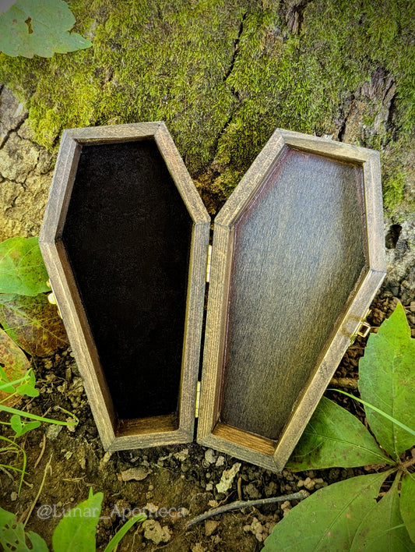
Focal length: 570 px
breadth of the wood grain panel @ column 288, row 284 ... 2.7 inches
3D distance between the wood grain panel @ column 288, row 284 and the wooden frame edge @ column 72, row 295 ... 4.9 inches
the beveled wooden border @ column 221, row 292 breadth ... 3.4 inches
